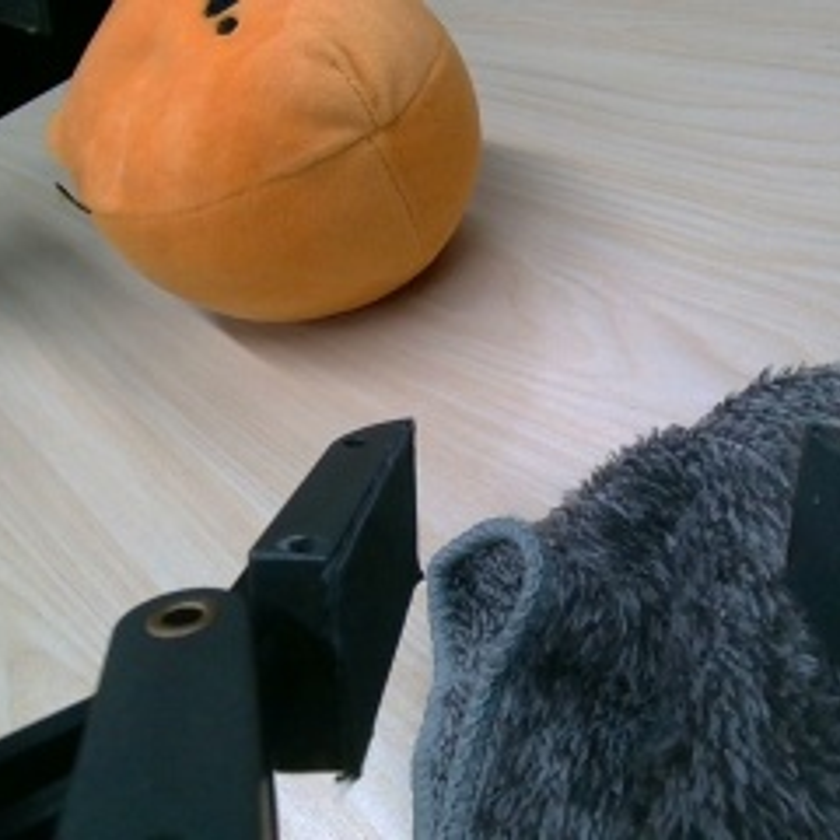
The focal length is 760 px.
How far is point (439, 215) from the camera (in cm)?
23.1
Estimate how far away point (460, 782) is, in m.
0.111
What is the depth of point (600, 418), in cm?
20.9
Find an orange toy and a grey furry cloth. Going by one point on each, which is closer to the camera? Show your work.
Orange toy: at (267, 131), depth: about 19.8 cm
Grey furry cloth: at (642, 715), depth: about 11.5 cm
Comparison: 11.5 < 19.8
Closer to the camera: grey furry cloth
